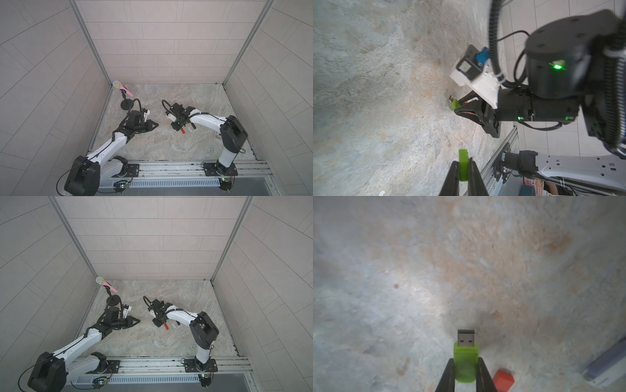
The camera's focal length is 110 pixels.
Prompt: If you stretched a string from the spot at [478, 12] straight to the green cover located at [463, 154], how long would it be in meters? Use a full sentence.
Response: distance from the spot at [478, 12] to the green cover located at [463, 154] is roughly 0.487 metres

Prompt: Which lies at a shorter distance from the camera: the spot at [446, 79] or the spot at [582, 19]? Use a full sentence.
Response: In the comparison between the spot at [446, 79] and the spot at [582, 19], the closer to the camera is the spot at [582, 19].

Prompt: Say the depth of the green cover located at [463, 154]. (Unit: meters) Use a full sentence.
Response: The distance between the camera and the green cover located at [463, 154] comes out to 0.099 metres.

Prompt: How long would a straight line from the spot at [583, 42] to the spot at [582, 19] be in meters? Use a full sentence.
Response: A string stretched from the spot at [583, 42] to the spot at [582, 19] would measure 0.038 metres.

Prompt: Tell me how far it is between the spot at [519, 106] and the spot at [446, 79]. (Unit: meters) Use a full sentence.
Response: The distance from the spot at [519, 106] to the spot at [446, 79] is 0.164 metres.

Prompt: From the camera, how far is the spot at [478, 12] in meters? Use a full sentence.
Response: From where the picture was taken, the spot at [478, 12] is about 0.417 metres away.

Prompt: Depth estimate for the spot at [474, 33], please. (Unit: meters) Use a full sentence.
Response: The spot at [474, 33] appears at a camera distance of 0.376 metres.

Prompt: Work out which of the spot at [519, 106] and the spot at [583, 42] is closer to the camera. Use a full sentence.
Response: Comparing the spot at [519, 106] and the spot at [583, 42], the smaller distance from the camera belongs to the spot at [583, 42].

